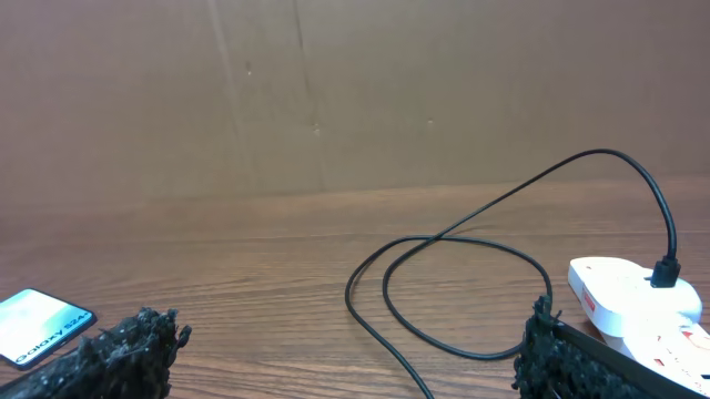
Input: Is the socket located at (637,299) right of the gripper or left of it?
Output: right
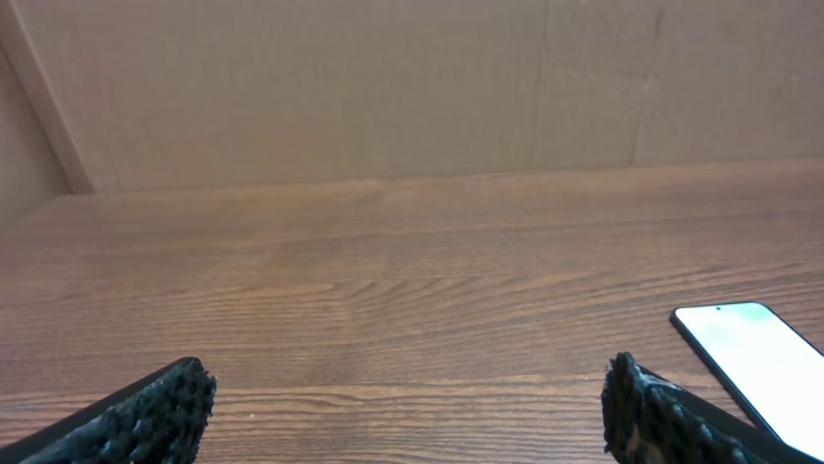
Input: Is the phone located at (755,348) right of the gripper or left of it?
Output: right
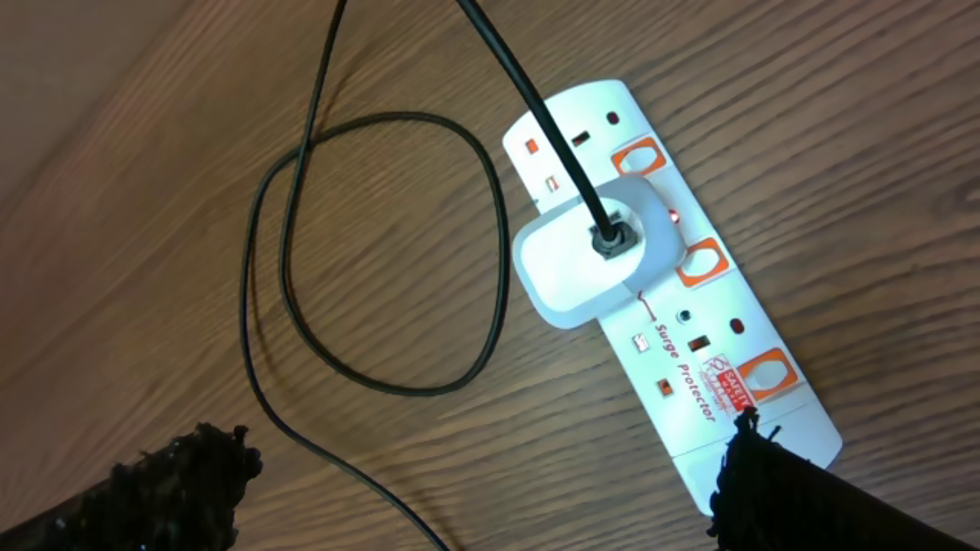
Input: Is the white adapter located at (590,262) right of the gripper or left of it?
Output: right
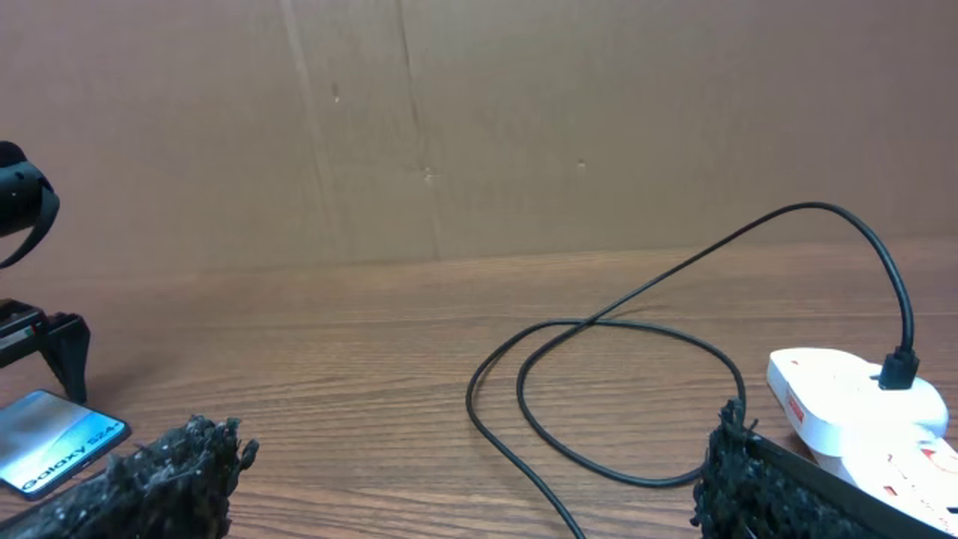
Input: Is the socket located at (853,407) right of the gripper or left of it?
Output: right
